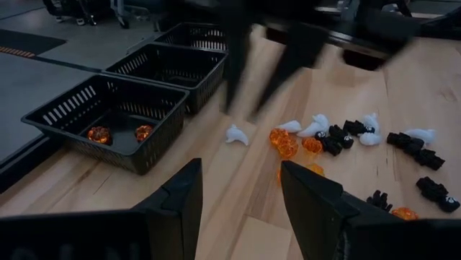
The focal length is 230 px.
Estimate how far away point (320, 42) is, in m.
0.165
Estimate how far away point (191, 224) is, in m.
0.081
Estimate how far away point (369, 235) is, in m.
0.053
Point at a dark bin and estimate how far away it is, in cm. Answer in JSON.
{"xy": [199, 35], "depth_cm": 47.2}
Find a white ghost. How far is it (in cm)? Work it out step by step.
Position in the image: (234, 133)
Opposite edges: (226, 133), (246, 135)
Apparent size = √((246 − 226)² + (135 − 133)²) = 20 px
Physical size ≈ 2.5 cm
Distance = focal length × physical size / apparent size = 230 × 2.5 / 20 = 28.8 cm
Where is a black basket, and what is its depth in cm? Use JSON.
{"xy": [119, 104], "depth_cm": 33.7}
